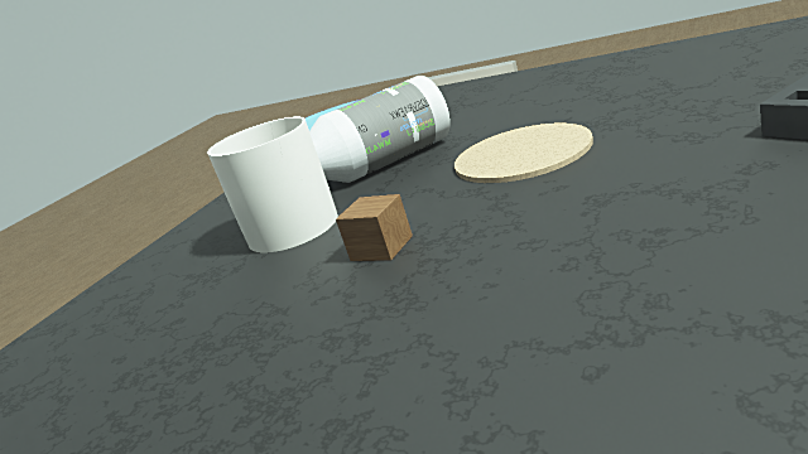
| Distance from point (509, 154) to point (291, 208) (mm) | 164 millimetres |
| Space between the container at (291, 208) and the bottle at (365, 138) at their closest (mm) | 6 millimetres |
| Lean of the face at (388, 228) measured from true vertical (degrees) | 1° |
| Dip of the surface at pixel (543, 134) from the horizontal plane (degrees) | 0° |
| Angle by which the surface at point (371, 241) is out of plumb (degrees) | 0° |
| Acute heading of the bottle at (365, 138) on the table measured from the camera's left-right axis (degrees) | 31° |
